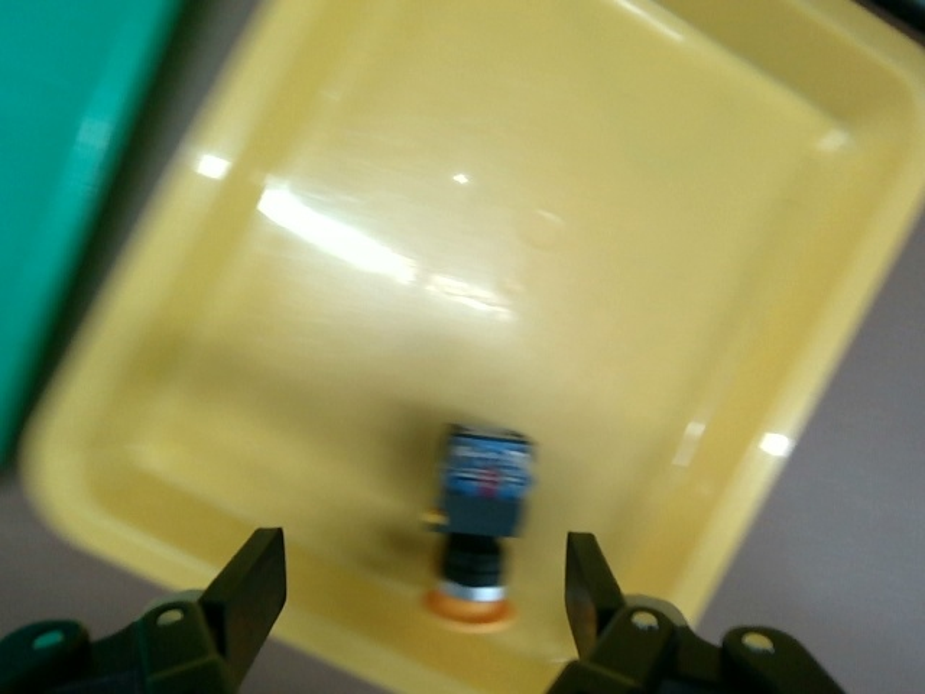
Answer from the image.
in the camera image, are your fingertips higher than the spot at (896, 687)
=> Yes.
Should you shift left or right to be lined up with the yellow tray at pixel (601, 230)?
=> Hmm, right.
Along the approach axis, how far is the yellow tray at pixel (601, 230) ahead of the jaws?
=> Still 95 millimetres.
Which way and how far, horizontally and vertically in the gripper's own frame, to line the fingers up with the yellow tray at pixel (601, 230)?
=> The gripper should go 72 millimetres to the right and 102 millimetres up.
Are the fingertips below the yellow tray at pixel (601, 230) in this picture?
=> Yes.
